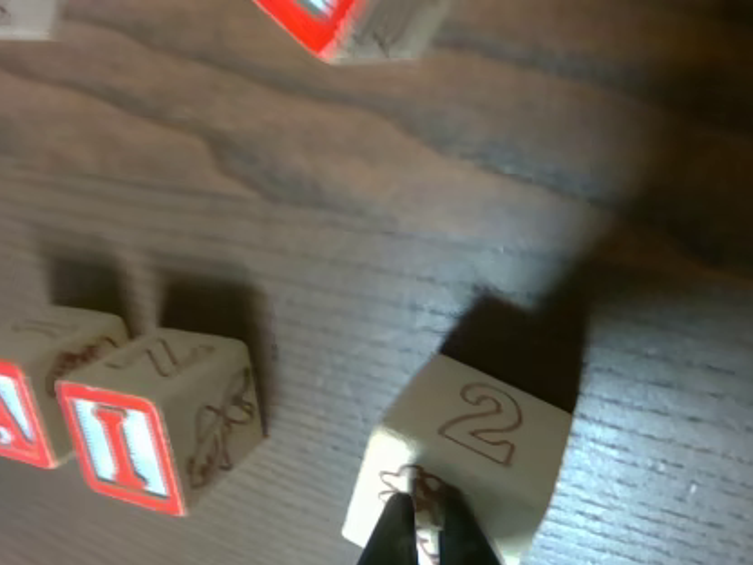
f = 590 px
**Sweeping your eyes across this photo in one direction, from which side, right or left, should you start so that the cube at pixel x=466, y=433 is seen before the block at pixel x=160, y=406?**
right

**After rotating the frame by 180°, which direction from the block at pixel x=160, y=406, right or left, would you look to find the cube at pixel x=466, y=433?**
left

